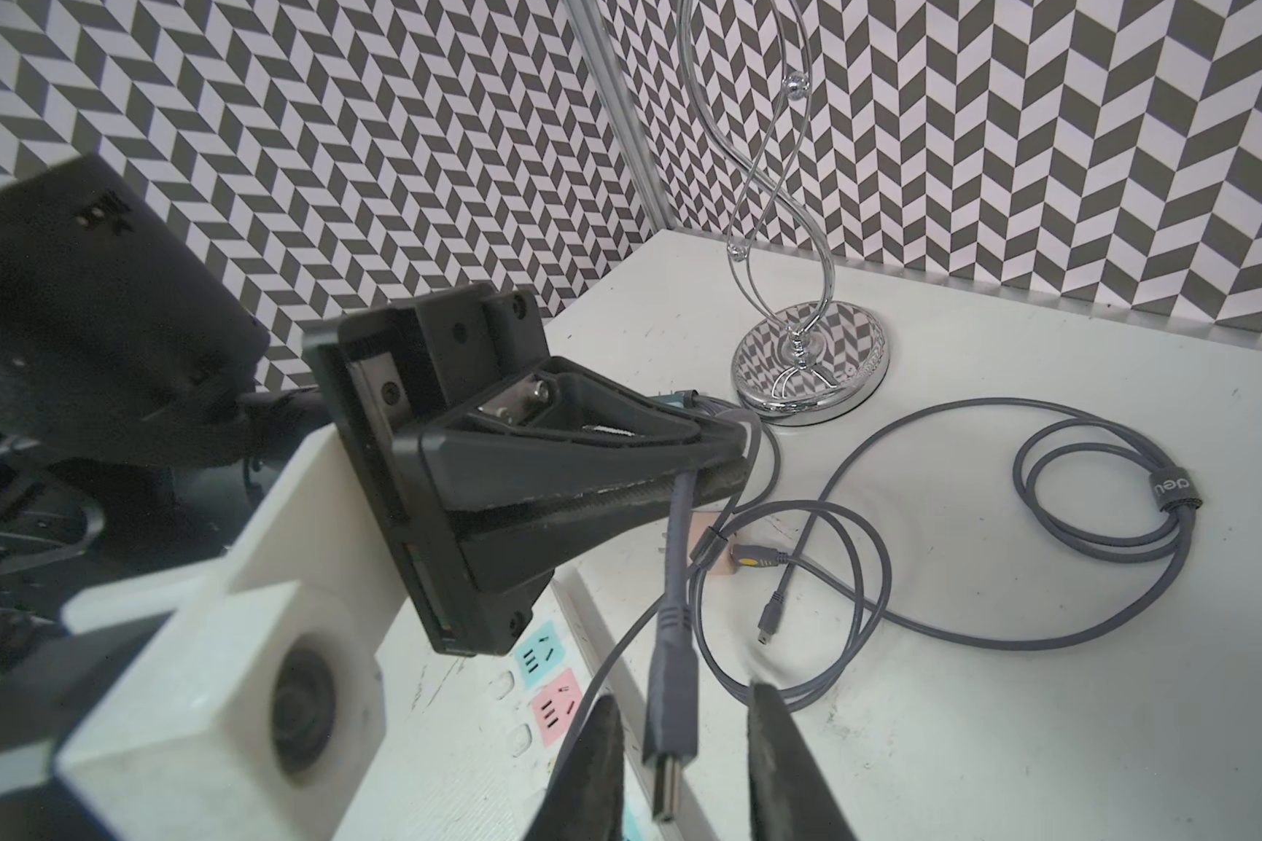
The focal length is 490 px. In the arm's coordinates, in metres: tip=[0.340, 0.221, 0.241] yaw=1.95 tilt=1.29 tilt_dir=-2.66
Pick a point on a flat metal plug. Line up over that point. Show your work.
Flat metal plug: pixel (670, 737)
Where the gripper would land: below the image
Error right in the image: about 0.008 m
Error up in the image: about -0.009 m, after correcting for the viewing angle (in raw pixels, the point is above the landing spot)
Image right, in the arm's axes = (cos(yaw), sin(yaw)) = (cos(1.95), sin(1.95)) = (-0.370, 0.929)
Image up, in the arm's axes = (-sin(yaw), cos(yaw)) = (-0.929, -0.370)
Move = error right * image right + error up * image up = 0.008 * (-0.370, 0.929) + (-0.009) * (-0.929, -0.370) = (0.005, 0.011) m
Goal = tip + move = (0.340, 0.221) + (0.005, 0.011) = (0.345, 0.232) m
Length of the move = sqrt(0.005^2 + 0.011^2) = 0.012 m
Lined up to begin with (within 0.02 m)? 0.012 < 0.02, so yes
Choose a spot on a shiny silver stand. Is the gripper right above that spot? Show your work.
Shiny silver stand: pixel (812, 366)
Where the gripper would land: below the image
Error right in the image: about 0.087 m
Error up in the image: about 0.328 m
Image right, in the arm's axes = (cos(yaw), sin(yaw)) = (cos(1.95), sin(1.95)) = (-0.370, 0.929)
Image up, in the arm's axes = (-sin(yaw), cos(yaw)) = (-0.929, -0.370)
Move = error right * image right + error up * image up = 0.087 * (-0.370, 0.929) + 0.328 * (-0.929, -0.370) = (-0.337, -0.041) m
Goal = tip + move = (0.340, 0.221) + (-0.337, -0.041) = (0.003, 0.180) m
Length of the move = sqrt((-0.337)^2 + (-0.041)^2) = 0.339 m
Lined up (within 0.02 m)? 0.339 >= 0.02, so no
